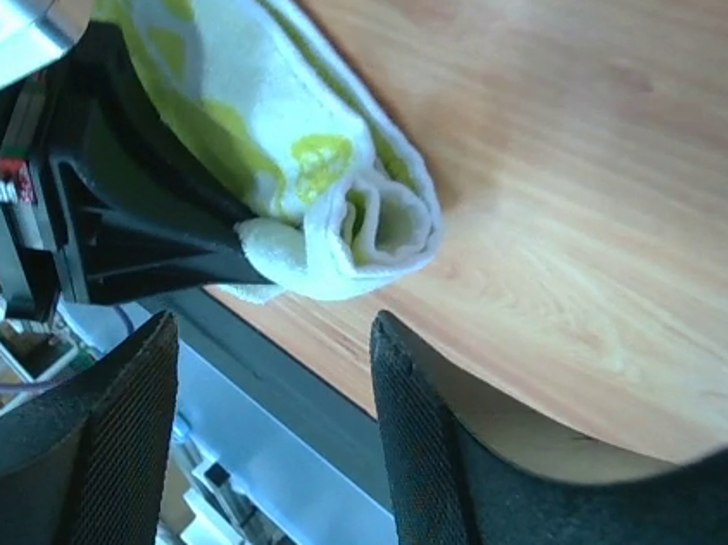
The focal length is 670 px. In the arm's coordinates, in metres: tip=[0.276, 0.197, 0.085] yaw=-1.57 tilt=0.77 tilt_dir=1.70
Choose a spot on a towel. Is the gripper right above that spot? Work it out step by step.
Towel: pixel (240, 73)
Where the gripper would land: (465, 147)
Gap right in the image ≈ -0.073 m
Gap up in the image ≈ -0.011 m, ignoring height (the point only appears above the landing spot because of the viewpoint)
Image right, in the arm's axes = (cos(yaw), sin(yaw)) = (cos(-1.57), sin(-1.57)) = (0.001, -1.000)
Image up, in the arm's axes = (-sin(yaw), cos(yaw)) = (1.000, 0.001)
Move = gap right * image right + gap up * image up = -0.073 * (0.001, -1.000) + (-0.011) * (1.000, 0.001) = (-0.011, 0.073) m
Goal = tip + move = (0.276, 0.197) + (-0.011, 0.073) = (0.265, 0.270) m
Distance to move = sqrt((-0.011)^2 + 0.073^2) = 0.074 m
Lined up (within 0.02 m)? 0.074 >= 0.02, so no
